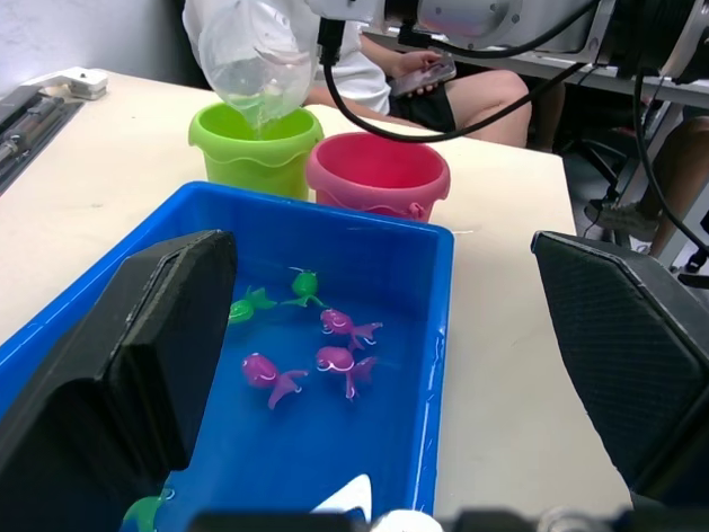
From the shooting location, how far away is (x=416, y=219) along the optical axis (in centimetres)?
30.4

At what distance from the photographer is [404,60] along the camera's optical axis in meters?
1.004

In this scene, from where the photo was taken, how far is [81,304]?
22.3 cm

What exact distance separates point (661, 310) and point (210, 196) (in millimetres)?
287

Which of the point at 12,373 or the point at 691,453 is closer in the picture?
the point at 691,453

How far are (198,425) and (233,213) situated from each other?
24.8cm

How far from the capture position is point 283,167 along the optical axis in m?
0.353

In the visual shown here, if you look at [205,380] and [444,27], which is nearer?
[205,380]

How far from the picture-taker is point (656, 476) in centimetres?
6.4

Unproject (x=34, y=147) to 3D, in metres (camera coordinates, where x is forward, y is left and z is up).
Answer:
(0.486, 0.359, 0.133)

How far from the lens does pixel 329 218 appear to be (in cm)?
29.0

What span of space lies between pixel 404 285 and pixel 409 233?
38 mm

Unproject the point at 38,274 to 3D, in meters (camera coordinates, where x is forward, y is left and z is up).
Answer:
(0.336, 0.245, -0.007)

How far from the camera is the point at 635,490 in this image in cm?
6.6

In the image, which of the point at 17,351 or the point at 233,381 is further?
the point at 233,381

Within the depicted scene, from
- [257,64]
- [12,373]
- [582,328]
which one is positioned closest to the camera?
[582,328]

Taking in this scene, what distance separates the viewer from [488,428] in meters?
0.258

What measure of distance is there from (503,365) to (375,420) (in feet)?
0.353

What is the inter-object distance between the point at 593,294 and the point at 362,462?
0.591ft

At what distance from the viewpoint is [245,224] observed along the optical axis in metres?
0.308

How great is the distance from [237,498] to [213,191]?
0.193m

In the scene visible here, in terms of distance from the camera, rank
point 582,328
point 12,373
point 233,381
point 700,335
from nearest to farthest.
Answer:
1. point 700,335
2. point 582,328
3. point 12,373
4. point 233,381

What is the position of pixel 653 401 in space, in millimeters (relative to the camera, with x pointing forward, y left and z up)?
(63, -43, -20)
